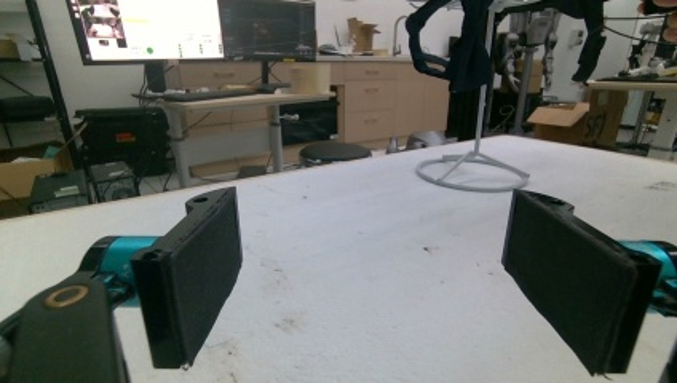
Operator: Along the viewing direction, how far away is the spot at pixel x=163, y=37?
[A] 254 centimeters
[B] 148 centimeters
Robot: [B] 148 centimeters
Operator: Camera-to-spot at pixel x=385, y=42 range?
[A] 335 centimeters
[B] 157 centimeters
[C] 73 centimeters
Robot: [A] 335 centimeters
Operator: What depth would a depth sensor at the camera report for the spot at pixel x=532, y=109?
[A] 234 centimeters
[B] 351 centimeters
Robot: [B] 351 centimeters
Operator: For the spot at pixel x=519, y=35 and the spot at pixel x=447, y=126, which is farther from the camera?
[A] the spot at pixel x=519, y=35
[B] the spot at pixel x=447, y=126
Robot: [B] the spot at pixel x=447, y=126
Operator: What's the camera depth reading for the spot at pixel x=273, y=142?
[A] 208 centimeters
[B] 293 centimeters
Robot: [A] 208 centimeters
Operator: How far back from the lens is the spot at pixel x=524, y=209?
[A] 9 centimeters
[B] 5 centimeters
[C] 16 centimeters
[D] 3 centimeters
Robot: [A] 9 centimeters
